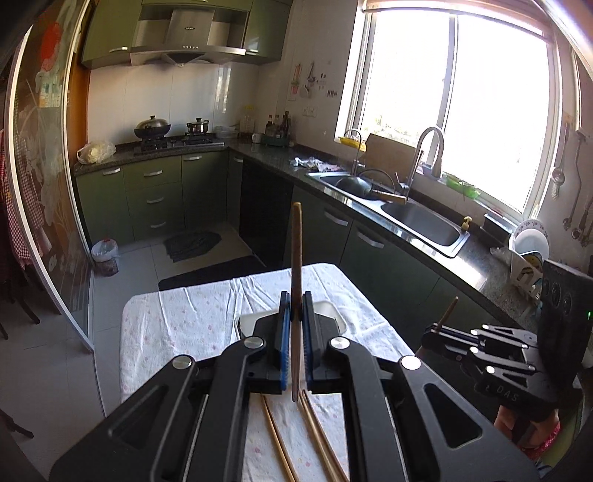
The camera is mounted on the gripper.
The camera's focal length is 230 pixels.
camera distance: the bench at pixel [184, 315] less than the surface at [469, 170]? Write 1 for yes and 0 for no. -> 1
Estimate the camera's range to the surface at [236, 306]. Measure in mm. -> around 492 mm
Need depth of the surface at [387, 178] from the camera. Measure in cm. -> around 118 cm
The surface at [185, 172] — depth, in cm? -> around 158 cm
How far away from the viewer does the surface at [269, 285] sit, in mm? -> around 565 mm
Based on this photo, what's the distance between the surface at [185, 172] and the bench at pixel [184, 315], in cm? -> around 147 cm
